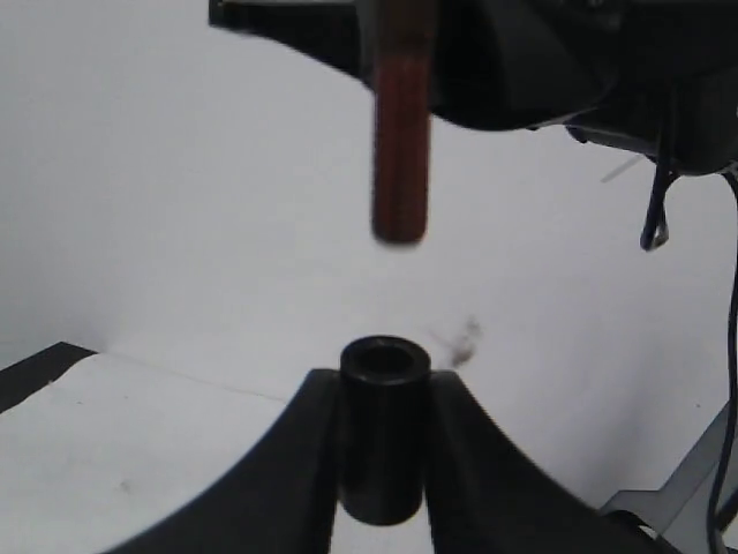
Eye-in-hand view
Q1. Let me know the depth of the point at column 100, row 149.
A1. Approximately 29 inches.

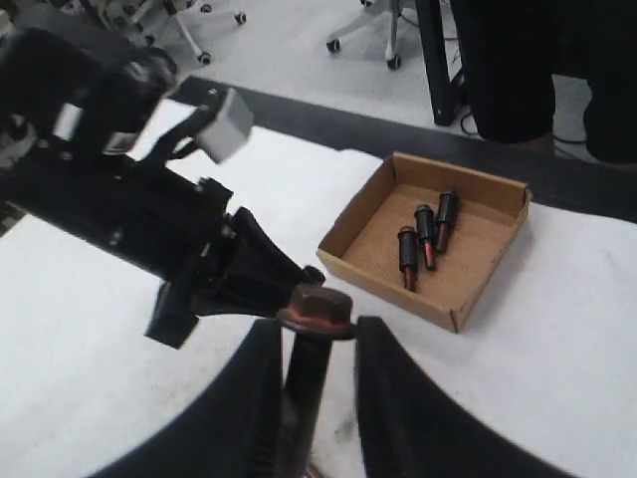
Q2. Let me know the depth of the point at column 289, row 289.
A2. Approximately 13 inches.

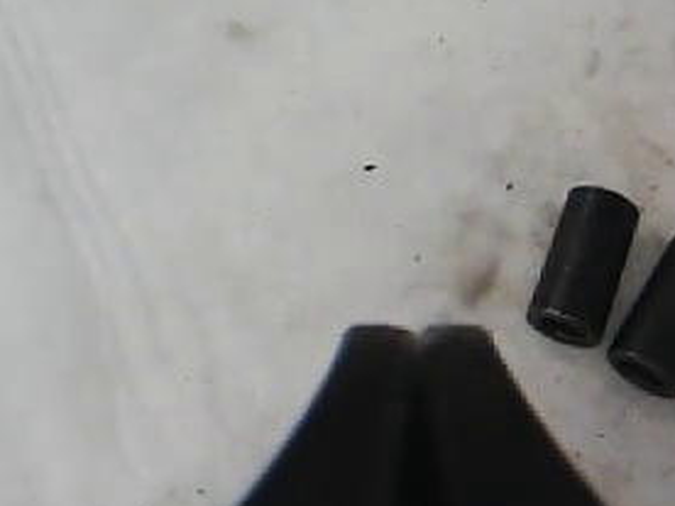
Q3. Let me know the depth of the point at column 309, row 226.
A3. Approximately 12 inches.

